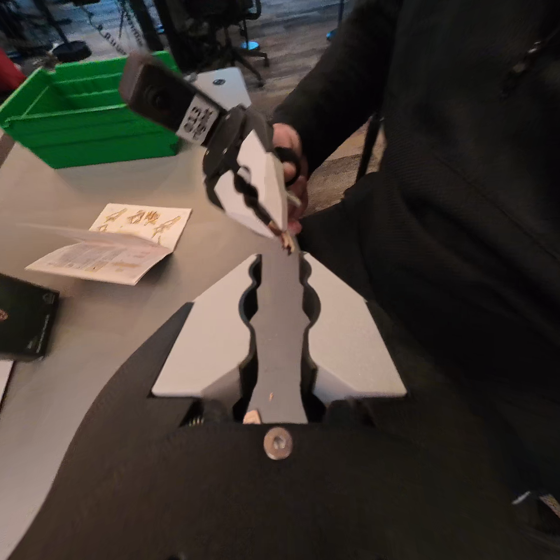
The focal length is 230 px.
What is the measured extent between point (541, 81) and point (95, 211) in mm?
556

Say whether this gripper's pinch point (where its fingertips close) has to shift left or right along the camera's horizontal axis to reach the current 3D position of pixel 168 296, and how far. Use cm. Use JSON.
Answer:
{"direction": "left", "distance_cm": 15.6}

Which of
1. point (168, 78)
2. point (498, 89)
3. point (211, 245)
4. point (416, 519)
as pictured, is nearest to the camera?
point (416, 519)

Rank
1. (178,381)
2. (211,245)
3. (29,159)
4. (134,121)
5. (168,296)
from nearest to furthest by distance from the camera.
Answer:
(178,381)
(168,296)
(211,245)
(134,121)
(29,159)

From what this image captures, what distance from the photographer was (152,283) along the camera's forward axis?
0.340 metres

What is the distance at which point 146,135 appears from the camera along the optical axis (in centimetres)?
44.1

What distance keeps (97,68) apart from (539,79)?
2.424 feet

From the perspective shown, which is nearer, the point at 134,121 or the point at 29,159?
the point at 134,121

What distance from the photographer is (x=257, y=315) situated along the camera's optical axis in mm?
305

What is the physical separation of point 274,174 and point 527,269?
6.89 inches

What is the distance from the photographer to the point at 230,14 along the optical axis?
1.711 metres

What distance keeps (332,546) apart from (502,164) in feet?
0.667

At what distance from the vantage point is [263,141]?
7.32 inches

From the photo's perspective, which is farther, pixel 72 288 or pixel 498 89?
pixel 72 288

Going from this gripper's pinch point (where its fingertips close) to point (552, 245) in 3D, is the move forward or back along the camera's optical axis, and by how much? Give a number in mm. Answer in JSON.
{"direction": "back", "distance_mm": 19}

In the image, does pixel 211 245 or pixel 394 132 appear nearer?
pixel 394 132

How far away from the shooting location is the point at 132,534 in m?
0.038

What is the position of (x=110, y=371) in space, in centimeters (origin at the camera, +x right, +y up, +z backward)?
(-20.5, -11.0, -28.4)

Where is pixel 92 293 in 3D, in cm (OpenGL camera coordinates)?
(-27.0, -1.9, -33.9)

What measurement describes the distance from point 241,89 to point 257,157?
0.576m

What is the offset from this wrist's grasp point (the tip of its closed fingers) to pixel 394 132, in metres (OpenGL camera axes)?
(0.108, 0.123, -0.069)

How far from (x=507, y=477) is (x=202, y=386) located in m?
0.346

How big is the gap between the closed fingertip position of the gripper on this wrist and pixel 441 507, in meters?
0.127

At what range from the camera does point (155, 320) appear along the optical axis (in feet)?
1.023

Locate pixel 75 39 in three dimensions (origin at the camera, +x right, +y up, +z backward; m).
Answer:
(-2.515, 2.964, -2.896)

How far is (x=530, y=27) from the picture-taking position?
126 millimetres

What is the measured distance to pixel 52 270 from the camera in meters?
0.309
